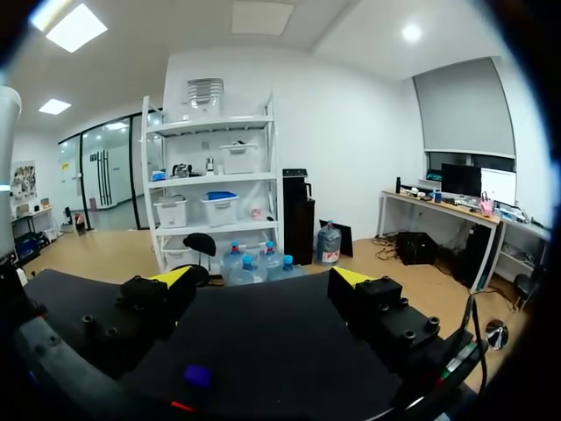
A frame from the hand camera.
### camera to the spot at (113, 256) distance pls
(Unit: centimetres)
191 cm

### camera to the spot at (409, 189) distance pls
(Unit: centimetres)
186 cm

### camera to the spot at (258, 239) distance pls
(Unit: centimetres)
171 cm

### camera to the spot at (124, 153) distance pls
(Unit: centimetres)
269 cm

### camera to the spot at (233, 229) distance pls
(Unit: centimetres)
151 cm

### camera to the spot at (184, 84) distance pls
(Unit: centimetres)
160 cm

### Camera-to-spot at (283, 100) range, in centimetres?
180 cm

